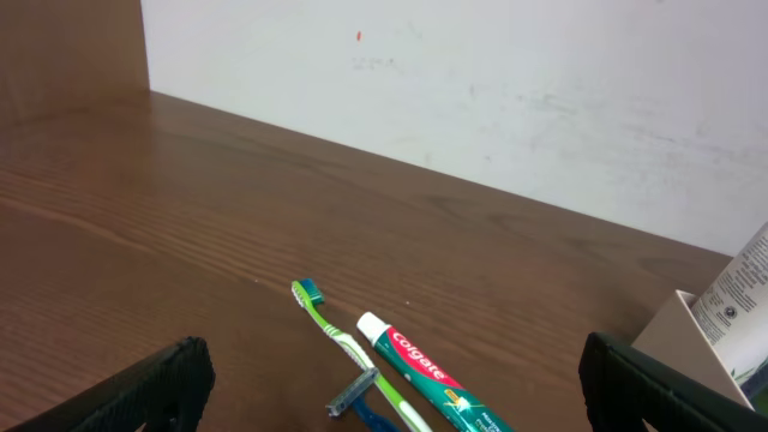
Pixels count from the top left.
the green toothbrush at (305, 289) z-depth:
33.0 cm
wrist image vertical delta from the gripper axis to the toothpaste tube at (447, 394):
down by 15.3 cm
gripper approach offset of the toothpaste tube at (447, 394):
11.4 cm
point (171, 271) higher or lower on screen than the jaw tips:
higher
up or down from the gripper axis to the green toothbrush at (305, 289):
down
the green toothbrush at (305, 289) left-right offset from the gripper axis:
left by 6.9 cm
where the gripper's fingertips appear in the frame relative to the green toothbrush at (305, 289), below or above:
below
